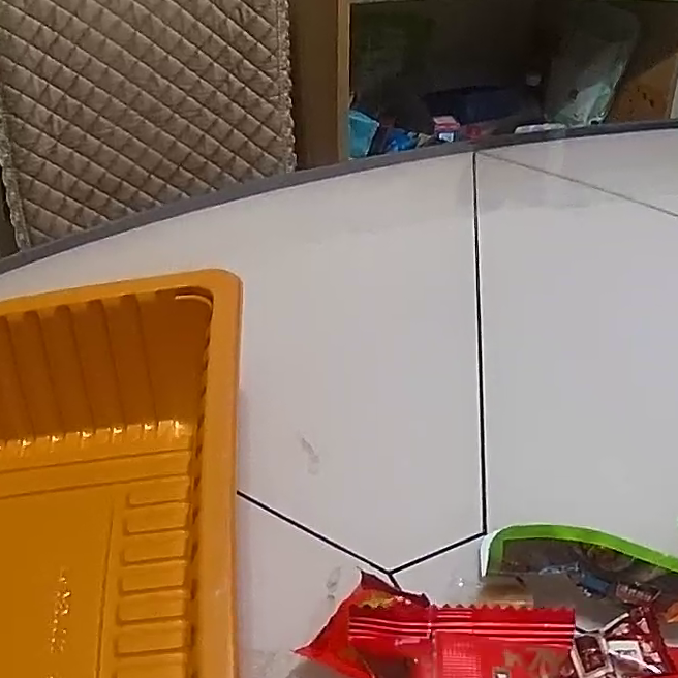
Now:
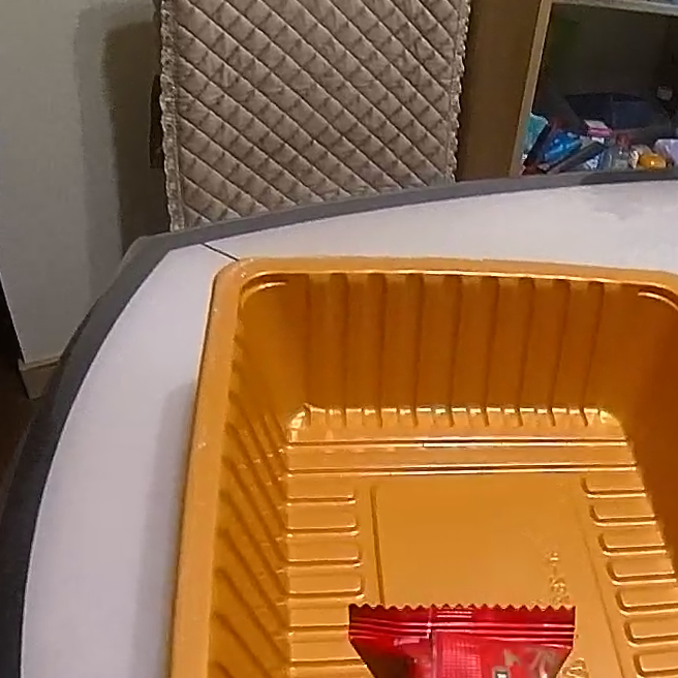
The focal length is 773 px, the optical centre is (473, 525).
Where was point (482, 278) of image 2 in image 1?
[24, 313]
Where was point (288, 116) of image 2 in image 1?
[122, 154]
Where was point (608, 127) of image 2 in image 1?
[458, 121]
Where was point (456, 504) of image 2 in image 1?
[9, 529]
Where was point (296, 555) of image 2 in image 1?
out of view
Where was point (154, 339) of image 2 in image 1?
out of view
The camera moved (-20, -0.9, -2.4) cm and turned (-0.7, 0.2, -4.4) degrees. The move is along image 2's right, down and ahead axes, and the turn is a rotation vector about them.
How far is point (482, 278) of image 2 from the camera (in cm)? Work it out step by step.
Same point in image 1: (24, 313)
Lens distortion: too large to triangulate
Depth by eye: about 32.0 cm
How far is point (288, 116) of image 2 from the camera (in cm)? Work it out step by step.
Same point in image 1: (122, 154)
Lens distortion: too large to triangulate
Depth by eye: about 92.1 cm
